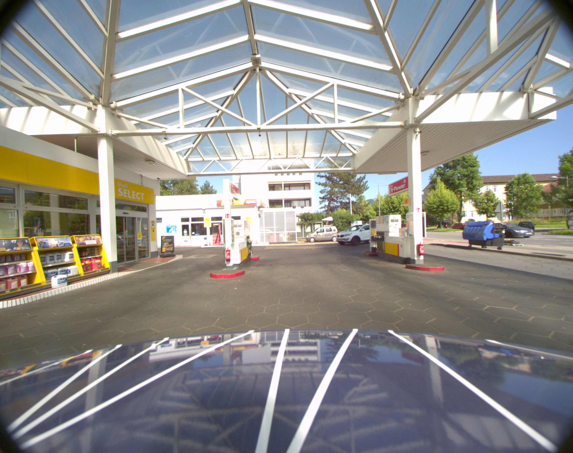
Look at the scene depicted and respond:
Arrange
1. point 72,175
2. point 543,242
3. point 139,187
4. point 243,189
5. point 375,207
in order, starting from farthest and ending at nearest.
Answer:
point 375,207, point 243,189, point 543,242, point 139,187, point 72,175

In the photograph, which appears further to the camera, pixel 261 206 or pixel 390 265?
pixel 261 206

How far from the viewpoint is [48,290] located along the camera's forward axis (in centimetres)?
525

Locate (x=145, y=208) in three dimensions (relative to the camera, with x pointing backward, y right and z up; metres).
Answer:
(-10.30, -7.28, 1.04)

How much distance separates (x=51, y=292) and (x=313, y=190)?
94.5 feet

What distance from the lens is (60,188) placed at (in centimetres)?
621

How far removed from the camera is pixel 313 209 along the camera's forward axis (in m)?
31.1

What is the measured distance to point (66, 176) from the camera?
20.9ft

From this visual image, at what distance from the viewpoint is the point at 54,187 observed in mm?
6034

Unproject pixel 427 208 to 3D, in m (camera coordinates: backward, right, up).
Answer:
(-34.79, 24.13, 3.44)

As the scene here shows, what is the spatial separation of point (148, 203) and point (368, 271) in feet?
35.0

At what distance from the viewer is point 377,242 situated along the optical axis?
9.49 m

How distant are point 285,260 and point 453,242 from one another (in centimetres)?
1679

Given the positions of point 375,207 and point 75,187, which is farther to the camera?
point 375,207

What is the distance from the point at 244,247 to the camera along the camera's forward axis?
28.6ft

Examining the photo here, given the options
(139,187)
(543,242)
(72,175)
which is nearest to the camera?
(72,175)

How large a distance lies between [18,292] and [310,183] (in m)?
31.1

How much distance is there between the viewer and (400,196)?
27.1 feet

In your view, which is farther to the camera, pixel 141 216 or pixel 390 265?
pixel 141 216

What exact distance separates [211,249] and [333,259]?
35.7ft

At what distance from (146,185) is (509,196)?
72.0m

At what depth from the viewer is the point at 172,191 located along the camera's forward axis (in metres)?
40.8

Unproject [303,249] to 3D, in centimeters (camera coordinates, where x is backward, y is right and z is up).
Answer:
(-1555, 121, -161)
